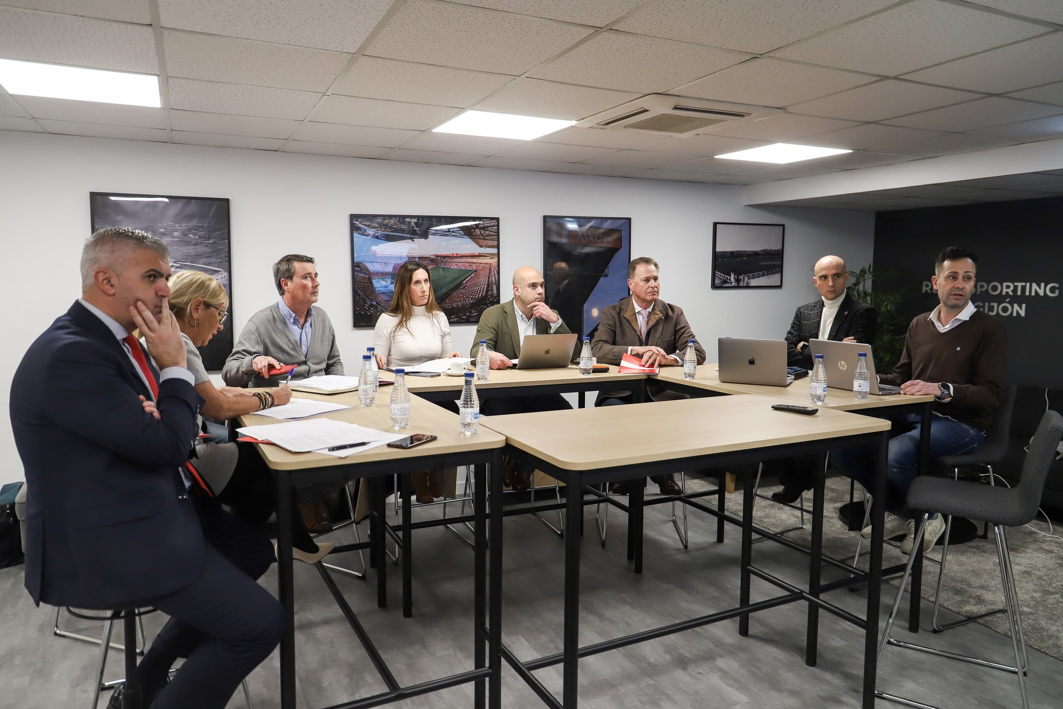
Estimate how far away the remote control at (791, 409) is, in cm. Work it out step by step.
Edge pixels: (771, 405), (817, 412)
Actual span across the line of sight ≈ 17.5 cm
Span in pixels = √((817 − 771)² + (412 − 405)²) = 47 px
Focal length ≈ 680 px
Depth = focal length × actual span ÷ span in pixels = 680 × 17.5 ÷ 47 = 253.2 cm
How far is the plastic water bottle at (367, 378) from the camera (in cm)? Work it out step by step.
Edge pixels: (368, 351), (368, 406)
Actual span across the line of sight ≈ 21.1 cm
Span in pixels = 406 − 351 = 55 px
Depth = focal length × actual span ÷ span in pixels = 680 × 21.1 ÷ 55 = 260.9 cm
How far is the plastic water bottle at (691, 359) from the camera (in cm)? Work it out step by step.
Edge pixels: (690, 338), (690, 380)
Actual span across the line of sight ≈ 22.3 cm
Span in pixels = 380 − 338 = 42 px
Depth = focal length × actual span ÷ span in pixels = 680 × 22.3 ÷ 42 = 361.0 cm
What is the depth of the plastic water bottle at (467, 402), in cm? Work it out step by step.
Edge pixels: (468, 371), (468, 434)
Actual span across the line of sight ≈ 19.2 cm
Span in pixels = 434 − 371 = 63 px
Depth = focal length × actual span ÷ span in pixels = 680 × 19.2 ÷ 63 = 207.2 cm
